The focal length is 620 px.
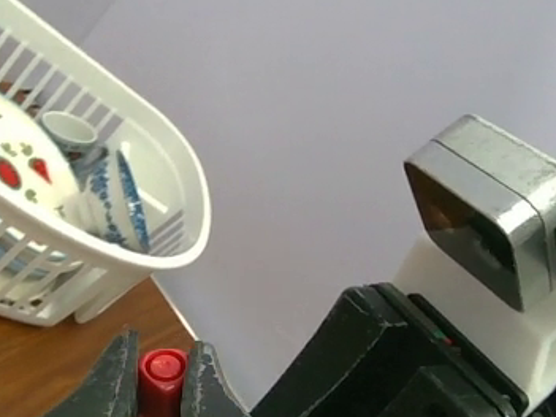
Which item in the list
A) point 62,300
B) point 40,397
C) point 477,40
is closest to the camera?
point 40,397

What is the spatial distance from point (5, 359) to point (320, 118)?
47.9cm

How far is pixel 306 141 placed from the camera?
0.819 metres

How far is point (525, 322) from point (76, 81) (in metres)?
0.672

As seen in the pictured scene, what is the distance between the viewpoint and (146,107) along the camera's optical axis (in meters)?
0.778

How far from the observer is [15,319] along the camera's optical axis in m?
0.579

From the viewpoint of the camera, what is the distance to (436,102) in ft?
2.497

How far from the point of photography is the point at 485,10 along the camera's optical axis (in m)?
0.736

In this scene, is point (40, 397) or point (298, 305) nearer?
point (40, 397)

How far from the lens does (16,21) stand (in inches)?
27.03

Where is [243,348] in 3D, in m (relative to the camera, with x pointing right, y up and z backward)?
(-0.051, -0.199, -0.871)

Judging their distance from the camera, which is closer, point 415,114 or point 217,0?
point 415,114

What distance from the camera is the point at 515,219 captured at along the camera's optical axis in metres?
0.157

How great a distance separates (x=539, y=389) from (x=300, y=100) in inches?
26.36

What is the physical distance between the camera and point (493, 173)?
0.168 meters

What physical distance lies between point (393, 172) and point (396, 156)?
1.9 cm

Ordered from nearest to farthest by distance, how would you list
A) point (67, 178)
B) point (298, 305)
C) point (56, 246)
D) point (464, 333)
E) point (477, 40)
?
point (464, 333)
point (56, 246)
point (67, 178)
point (477, 40)
point (298, 305)

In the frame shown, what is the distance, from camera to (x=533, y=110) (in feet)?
2.384

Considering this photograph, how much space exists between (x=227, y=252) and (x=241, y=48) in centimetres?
27.8

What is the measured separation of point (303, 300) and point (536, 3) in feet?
1.428

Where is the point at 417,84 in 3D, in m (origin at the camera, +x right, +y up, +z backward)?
(0.161, 0.145, -0.767)

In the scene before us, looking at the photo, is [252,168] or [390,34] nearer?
[390,34]

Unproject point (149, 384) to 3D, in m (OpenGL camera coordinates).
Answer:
(-0.028, -0.039, -0.131)
